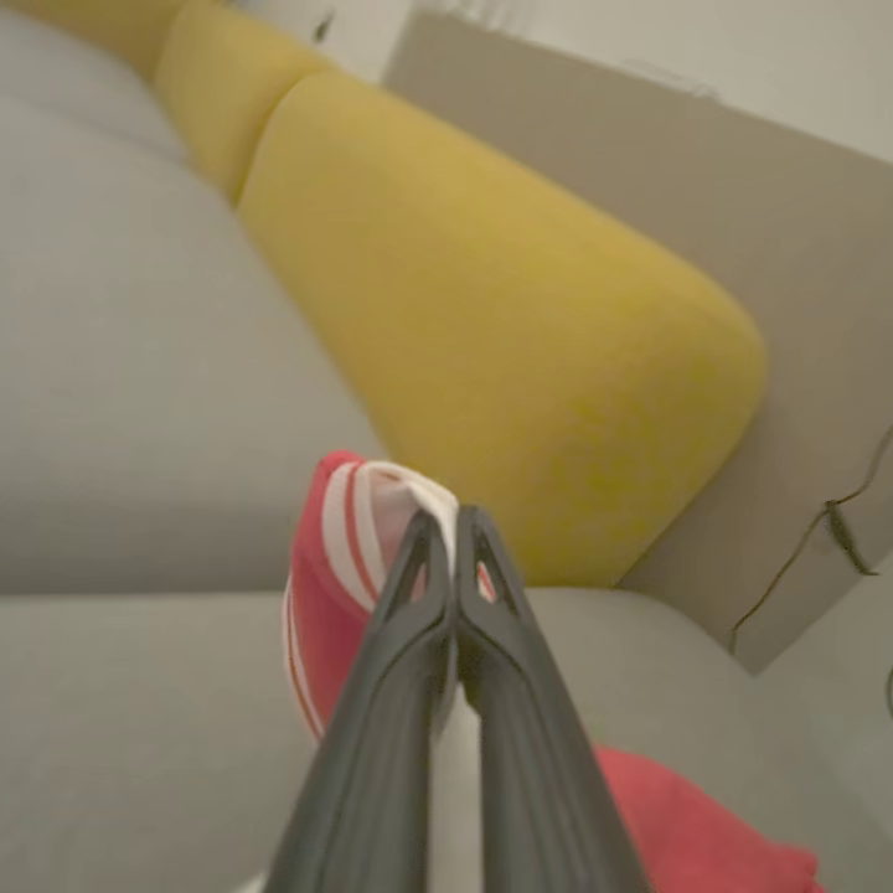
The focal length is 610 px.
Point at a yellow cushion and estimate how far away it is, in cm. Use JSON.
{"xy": [548, 357], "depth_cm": 59.5}
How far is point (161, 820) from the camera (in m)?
0.26
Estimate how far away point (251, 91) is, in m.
1.22
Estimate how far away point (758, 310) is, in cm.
75.0
